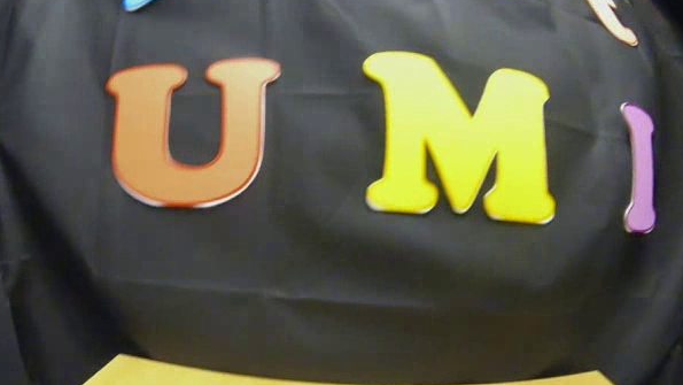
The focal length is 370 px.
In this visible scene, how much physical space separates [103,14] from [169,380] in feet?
2.554

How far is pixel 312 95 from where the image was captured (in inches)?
21.91

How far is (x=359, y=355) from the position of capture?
0.551 metres

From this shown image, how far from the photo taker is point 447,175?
56.3 cm

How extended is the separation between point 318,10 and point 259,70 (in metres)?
0.169

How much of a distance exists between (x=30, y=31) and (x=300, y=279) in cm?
77.0

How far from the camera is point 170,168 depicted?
0.528m

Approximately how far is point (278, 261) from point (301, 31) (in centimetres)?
42.9

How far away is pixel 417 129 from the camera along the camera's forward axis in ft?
1.842

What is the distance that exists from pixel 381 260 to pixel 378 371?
0.220 metres

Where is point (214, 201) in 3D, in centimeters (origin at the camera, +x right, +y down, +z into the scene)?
(-19.5, 1.4, 53.5)

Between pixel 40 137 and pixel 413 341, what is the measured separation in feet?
2.526

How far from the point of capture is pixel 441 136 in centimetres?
56.4

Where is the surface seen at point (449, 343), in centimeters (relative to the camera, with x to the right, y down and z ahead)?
(20.5, 27.1, 56.4)

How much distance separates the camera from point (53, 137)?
486 millimetres

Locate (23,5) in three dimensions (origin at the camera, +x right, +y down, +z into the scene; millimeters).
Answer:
(-599, -531, 469)

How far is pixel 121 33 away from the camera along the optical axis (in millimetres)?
523

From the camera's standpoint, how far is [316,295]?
545 millimetres
